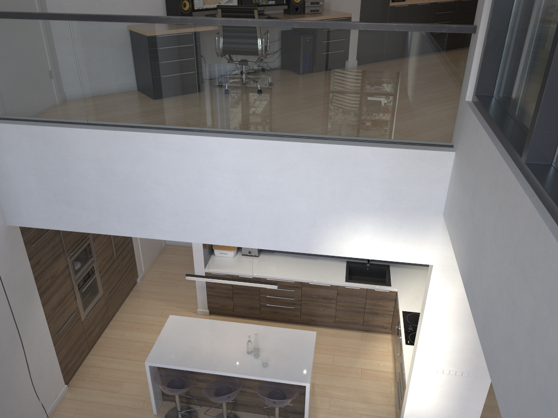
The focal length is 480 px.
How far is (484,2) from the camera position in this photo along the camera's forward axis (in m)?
3.20

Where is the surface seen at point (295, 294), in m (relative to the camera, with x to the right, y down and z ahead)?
(0.24, 1.21, 6.86)

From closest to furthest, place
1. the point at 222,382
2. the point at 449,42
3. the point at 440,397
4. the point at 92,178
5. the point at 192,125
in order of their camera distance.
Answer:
the point at 449,42, the point at 192,125, the point at 92,178, the point at 440,397, the point at 222,382

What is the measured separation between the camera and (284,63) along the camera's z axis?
3674mm

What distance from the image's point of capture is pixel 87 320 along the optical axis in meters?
6.42

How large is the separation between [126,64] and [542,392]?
3541 mm

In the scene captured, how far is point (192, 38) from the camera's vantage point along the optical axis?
3693 millimetres

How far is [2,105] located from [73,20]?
1.08 m

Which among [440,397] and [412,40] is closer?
[412,40]

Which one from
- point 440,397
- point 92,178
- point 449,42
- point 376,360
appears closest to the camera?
point 449,42

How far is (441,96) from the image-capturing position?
3609mm

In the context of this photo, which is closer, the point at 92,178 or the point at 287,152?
the point at 287,152

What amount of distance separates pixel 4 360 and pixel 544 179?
199 inches

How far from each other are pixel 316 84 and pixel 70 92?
207 centimetres

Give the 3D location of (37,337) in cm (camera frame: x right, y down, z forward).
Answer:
(-268, 143, 536)

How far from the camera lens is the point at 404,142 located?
3.82 m

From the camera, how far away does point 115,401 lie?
5922 mm

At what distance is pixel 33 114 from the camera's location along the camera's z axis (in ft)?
13.8

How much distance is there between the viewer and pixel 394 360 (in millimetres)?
6234

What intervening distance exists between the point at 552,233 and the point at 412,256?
7.64 feet

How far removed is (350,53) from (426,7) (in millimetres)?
4840

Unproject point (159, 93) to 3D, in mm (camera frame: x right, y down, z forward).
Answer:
(-977, -942, 3949)

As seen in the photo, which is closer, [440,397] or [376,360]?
[440,397]
